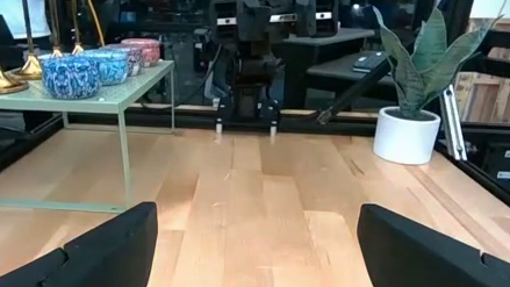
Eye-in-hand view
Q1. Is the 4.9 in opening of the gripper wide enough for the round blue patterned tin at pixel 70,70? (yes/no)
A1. yes

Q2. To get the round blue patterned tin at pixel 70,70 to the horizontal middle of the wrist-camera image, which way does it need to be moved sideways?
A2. right

